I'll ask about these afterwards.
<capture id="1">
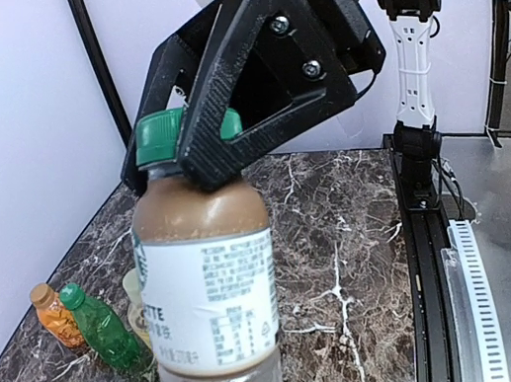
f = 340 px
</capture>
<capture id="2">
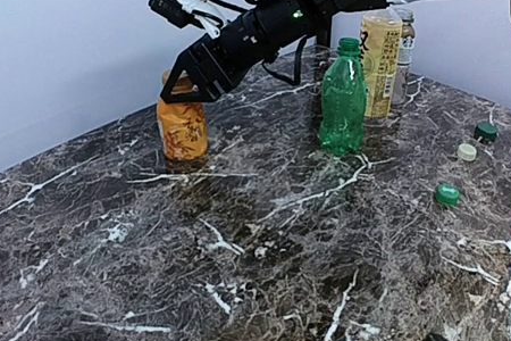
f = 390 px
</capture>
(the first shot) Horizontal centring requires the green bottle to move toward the right.
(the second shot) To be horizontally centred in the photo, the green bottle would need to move left.
